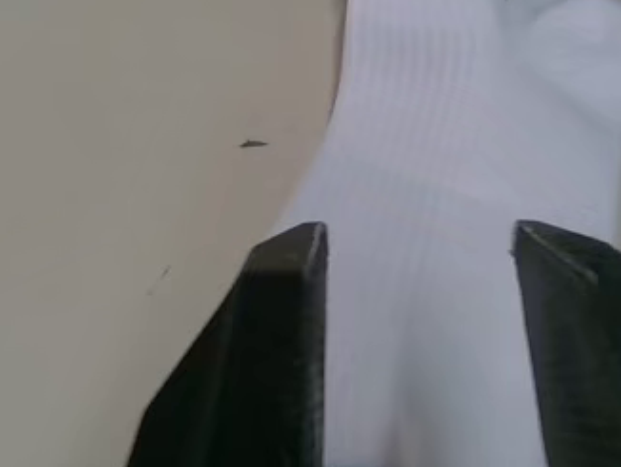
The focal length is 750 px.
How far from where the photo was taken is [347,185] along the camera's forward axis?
195mm

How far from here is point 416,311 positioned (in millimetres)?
169

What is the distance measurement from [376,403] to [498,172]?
74mm

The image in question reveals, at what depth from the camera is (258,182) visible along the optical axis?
0.649 ft

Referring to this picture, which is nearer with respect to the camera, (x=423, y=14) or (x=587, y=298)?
(x=587, y=298)

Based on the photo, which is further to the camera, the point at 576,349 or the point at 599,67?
the point at 599,67

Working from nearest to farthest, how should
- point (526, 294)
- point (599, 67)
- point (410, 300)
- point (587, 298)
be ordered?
point (587, 298)
point (526, 294)
point (410, 300)
point (599, 67)

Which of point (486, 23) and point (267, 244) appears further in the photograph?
point (486, 23)

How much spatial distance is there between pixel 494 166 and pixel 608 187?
0.030 meters

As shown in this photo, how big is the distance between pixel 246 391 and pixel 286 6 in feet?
0.656

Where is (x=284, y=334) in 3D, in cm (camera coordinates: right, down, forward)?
(-0.2, 0.9, 7.3)

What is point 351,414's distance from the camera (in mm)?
154

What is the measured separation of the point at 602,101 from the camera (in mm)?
215

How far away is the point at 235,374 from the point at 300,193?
127 millimetres

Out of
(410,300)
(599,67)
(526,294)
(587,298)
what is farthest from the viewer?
(599,67)

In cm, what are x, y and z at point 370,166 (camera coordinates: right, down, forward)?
(1.6, -1.8, 19.8)

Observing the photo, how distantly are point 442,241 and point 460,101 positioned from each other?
0.051m

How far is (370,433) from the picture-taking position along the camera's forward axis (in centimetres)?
15.2

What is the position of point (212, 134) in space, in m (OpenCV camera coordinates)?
(-0.027, -0.027, 0.210)

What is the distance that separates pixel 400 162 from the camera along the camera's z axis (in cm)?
19.9

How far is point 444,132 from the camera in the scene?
20.6 centimetres

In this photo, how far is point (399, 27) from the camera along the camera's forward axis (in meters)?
0.227
